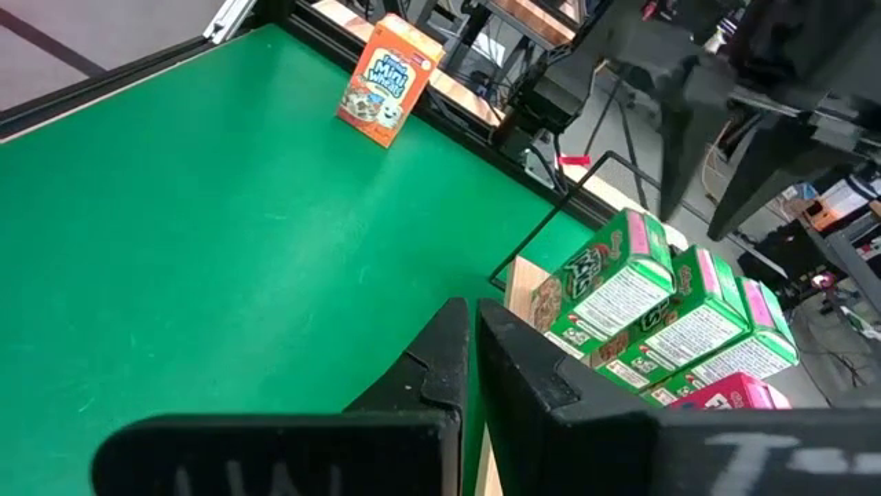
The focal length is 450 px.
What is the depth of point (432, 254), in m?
0.459
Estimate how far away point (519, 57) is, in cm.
289.3
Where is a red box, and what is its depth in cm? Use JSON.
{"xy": [738, 391], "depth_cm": 26.8}
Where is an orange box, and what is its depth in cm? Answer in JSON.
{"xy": [402, 54], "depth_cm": 46.6}
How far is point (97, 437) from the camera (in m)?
0.235
